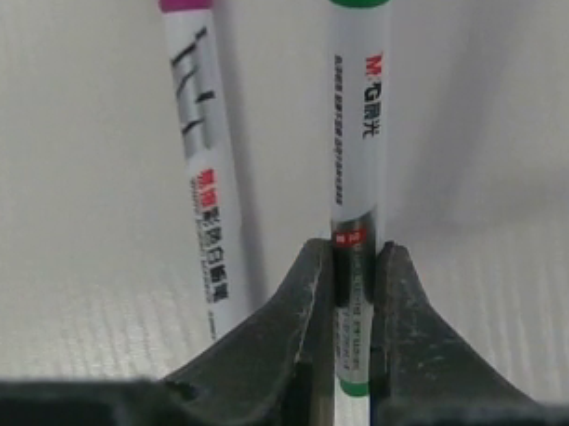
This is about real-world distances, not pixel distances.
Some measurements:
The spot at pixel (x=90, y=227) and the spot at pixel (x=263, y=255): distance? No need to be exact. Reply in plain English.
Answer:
Going straight from the spot at pixel (x=90, y=227) to the spot at pixel (x=263, y=255) covers 40 millimetres.
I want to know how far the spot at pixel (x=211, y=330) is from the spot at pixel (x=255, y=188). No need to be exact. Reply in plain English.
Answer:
A string stretched from the spot at pixel (x=211, y=330) to the spot at pixel (x=255, y=188) would measure 35 millimetres.
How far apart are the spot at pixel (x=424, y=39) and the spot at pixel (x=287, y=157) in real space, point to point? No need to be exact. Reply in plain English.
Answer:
The distance separating the spot at pixel (x=424, y=39) and the spot at pixel (x=287, y=157) is roughly 41 millimetres.
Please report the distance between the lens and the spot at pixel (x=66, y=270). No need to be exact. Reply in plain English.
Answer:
From where the picture was taken, the spot at pixel (x=66, y=270) is about 178 millimetres away.
